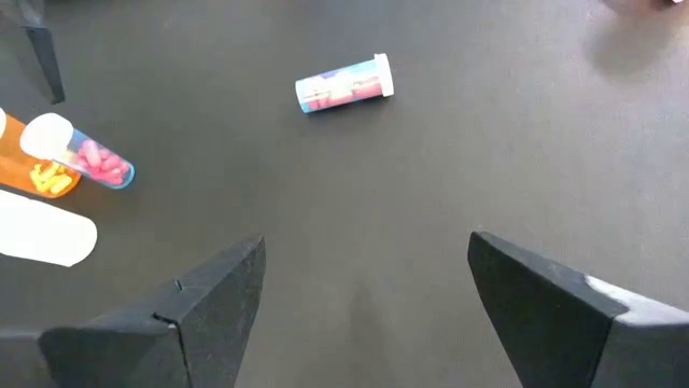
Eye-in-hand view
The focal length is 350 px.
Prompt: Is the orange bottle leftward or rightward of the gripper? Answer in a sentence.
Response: The side of the gripper that the orange bottle is on is the left.

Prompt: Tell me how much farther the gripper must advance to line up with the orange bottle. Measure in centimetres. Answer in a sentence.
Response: The along-axis distance from the fingertips to the orange bottle works out to 13.0cm.

